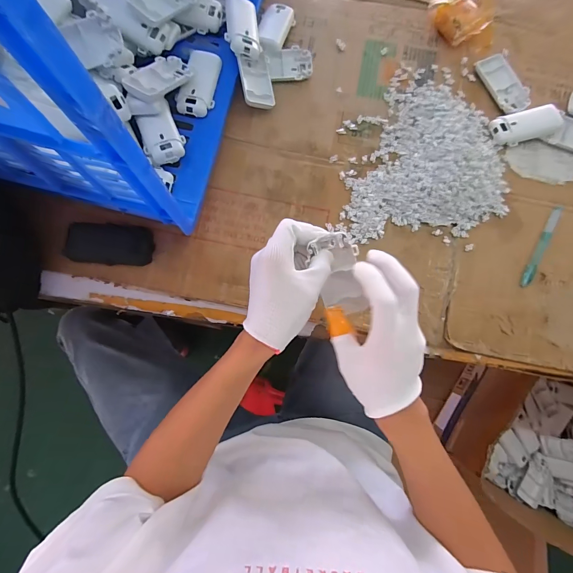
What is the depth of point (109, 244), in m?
0.430
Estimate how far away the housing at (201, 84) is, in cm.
46.1
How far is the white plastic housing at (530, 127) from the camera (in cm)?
49.4
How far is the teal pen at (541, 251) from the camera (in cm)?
46.9
